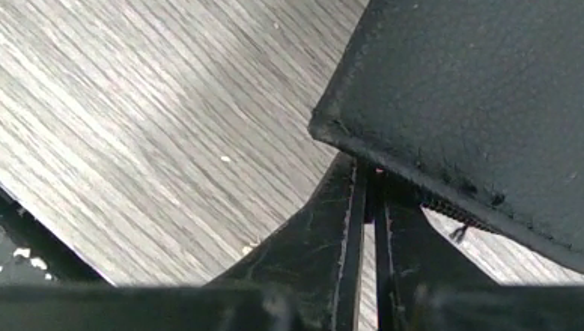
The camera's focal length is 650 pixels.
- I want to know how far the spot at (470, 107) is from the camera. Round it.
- 5 inches from the camera.
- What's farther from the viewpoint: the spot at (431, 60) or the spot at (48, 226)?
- the spot at (48, 226)
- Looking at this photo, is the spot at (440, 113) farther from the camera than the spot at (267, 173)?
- no
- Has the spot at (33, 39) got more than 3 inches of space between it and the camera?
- yes
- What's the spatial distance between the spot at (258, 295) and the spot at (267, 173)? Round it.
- Roughly 6 inches.
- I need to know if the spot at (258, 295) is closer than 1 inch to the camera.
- no
